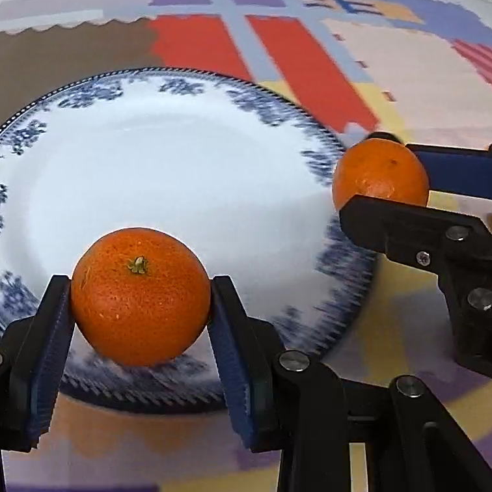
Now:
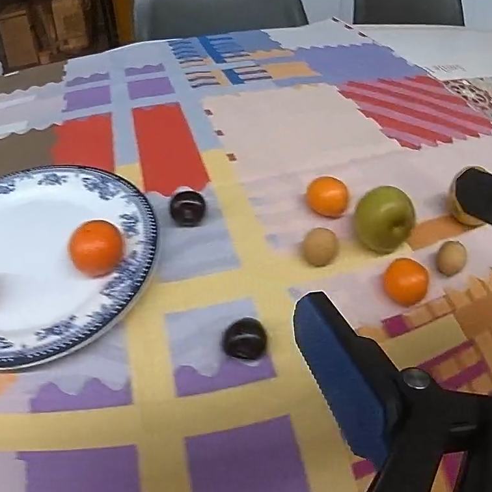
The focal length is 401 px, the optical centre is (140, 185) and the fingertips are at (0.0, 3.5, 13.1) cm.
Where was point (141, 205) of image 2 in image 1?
[327, 140]
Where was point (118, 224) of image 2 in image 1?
[304, 164]
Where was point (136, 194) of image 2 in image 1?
[314, 124]
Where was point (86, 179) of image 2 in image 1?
[233, 93]
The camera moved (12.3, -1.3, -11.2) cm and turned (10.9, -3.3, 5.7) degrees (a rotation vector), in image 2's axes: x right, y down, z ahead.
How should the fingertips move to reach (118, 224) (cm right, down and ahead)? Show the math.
In image 1: (304, 164)
Lens distortion: large, but it mostly cancels out here
With the camera's turn undone = (304, 164) rotated by (-10.9, 3.3, -5.7) degrees = (333, 223)
Shift in x = 333 - 118 = 215 px
Pixels from centre = 333 - 140 = 193 px
Depth = (focal length × move right - pixels from centre × move ahead) / shift = (401 × 12.3 - 193 × (-11.2)) / 215 = (4932.3 - (-2161.6)) / 215 = 7093.9 / 215 = 33.0 cm
Right of the camera = (x - centre x) × depth / focal length = (118 - 140) × 33.0 / 401 = -1.8 cm
Down from the camera = (y - centre y) × depth / focal length = (224 - 185) × 33.0 / 401 = 3.2 cm
From the fingertips = (right, down, depth) - fingertips = (-1.8, 3.2, 33.0) - (0.0, 3.5, 13.1) = (-1.8, -0.3, 19.9) cm
Between the fingers? no
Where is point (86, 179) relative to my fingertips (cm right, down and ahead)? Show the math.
In image 1: (233, 93)
Lens distortion: small
With the camera's turn undone = (233, 93) rotated by (-10.9, 3.3, -5.7) degrees = (249, 160)
Shift in x = 249 - 86 = 163 px
Pixels from centre = 249 - 140 = 109 px
Depth = (focal length × move right - pixels from centre × move ahead) / shift = (401 × 12.3 - 109 × (-11.2)) / 163 = (4932.3 - (-1220.8)) / 163 = 6153.1 / 163 = 37.7 cm
Right of the camera = (x - centre x) × depth / focal length = (86 - 140) × 37.7 / 401 = -5.1 cm
Down from the camera = (y - centre y) × depth / focal length = (179 - 185) × 37.7 / 401 = -0.6 cm
From the fingertips = (right, down, depth) - fingertips = (-5.1, -0.6, 37.7) - (0.0, 3.5, 13.1) = (-5.1, -4.1, 24.6) cm
Between the fingers? no
